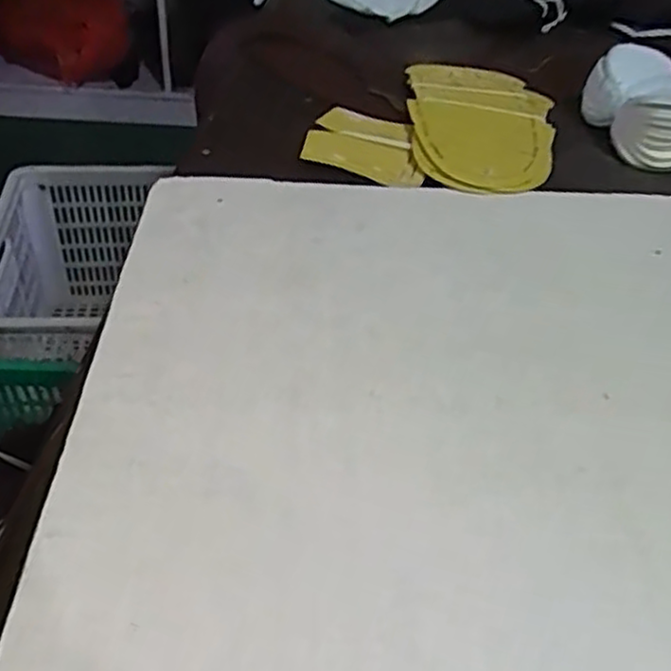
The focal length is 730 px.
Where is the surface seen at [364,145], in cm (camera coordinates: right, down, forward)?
(2.0, -13.1, 50.5)

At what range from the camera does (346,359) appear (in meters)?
0.35

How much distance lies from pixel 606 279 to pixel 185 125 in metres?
1.84

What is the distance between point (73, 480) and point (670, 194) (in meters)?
0.41

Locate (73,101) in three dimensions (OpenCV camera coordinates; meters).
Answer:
(-0.759, -0.677, 2.113)

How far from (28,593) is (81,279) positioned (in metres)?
1.31

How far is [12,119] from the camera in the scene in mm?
2179

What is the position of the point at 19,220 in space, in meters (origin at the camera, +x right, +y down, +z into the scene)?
(-0.563, -0.206, 1.301)

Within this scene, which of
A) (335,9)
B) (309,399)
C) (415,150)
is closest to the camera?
(309,399)

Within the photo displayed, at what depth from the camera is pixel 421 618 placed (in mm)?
256

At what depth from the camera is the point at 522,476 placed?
30.1 centimetres

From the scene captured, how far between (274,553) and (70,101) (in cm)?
213.3

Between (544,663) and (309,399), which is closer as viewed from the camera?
(544,663)

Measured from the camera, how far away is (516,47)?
0.67 meters

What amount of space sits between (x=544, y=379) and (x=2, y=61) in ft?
7.43

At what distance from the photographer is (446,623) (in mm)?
256

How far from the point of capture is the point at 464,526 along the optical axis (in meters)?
0.28

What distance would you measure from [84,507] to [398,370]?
0.15 m

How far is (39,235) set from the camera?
1365 mm

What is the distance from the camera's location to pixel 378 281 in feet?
1.28

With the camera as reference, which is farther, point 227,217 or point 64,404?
point 64,404

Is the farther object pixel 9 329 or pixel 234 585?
pixel 9 329

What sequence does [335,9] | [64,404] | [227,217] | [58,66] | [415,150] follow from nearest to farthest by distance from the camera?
[227,217] → [415,150] → [335,9] → [64,404] → [58,66]
